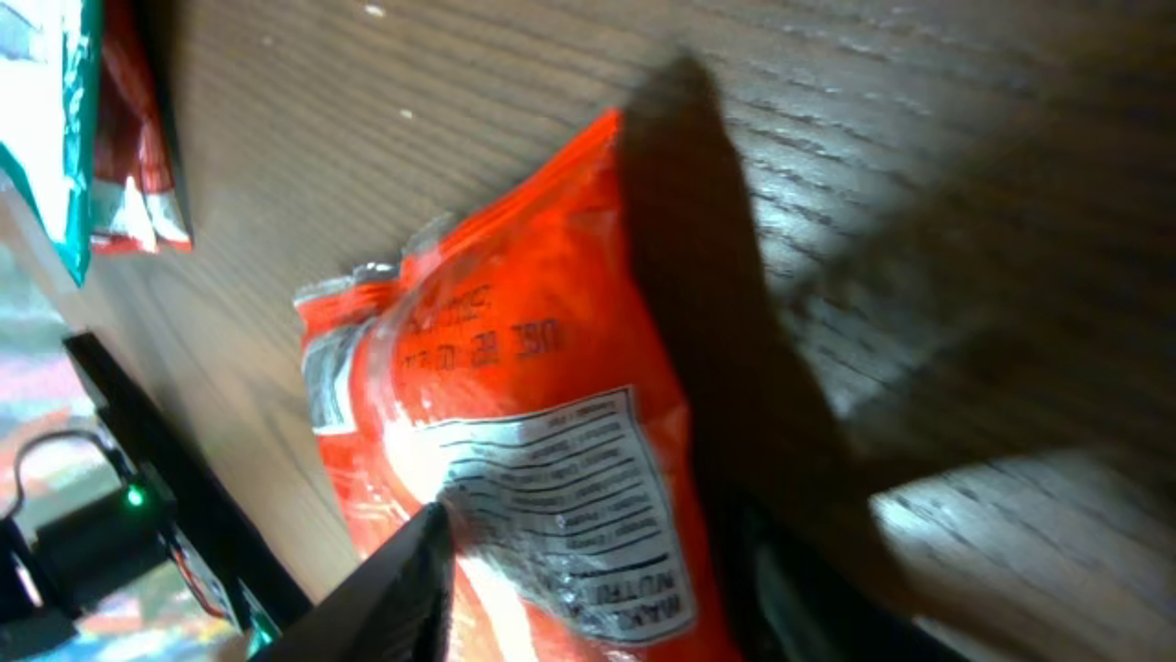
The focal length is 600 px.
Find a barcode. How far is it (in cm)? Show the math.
Location: (327, 357)
Opposite edges: (325, 432), (335, 329)
Apparent size = sqrt((335 - 325)^2 + (432 - 329)^2) = 103 px
Actual size: about 2.1 cm
Depth = focal length * actual size / apparent size = 600 * 2.1 / 103 = 12.2 cm
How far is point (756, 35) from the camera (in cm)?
6.3
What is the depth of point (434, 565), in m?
0.079
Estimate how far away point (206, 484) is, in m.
0.396
